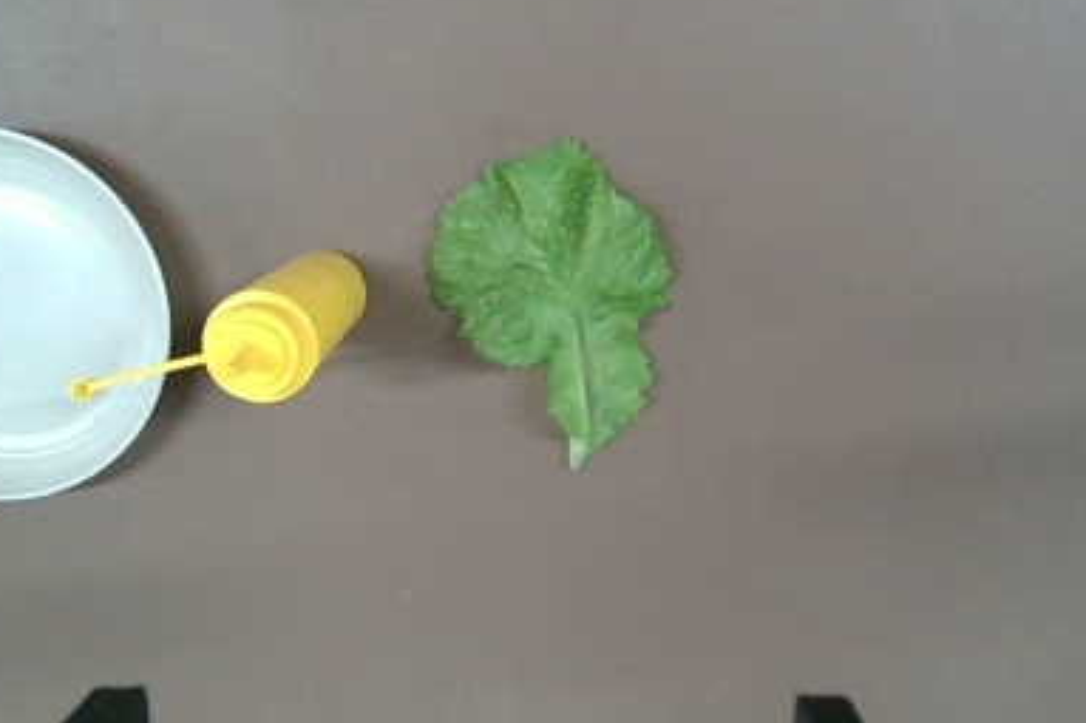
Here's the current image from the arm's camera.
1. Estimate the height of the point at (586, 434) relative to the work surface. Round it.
approx. 2 cm
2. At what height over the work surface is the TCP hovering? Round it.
approx. 43 cm
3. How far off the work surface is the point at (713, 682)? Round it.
approx. 0 cm
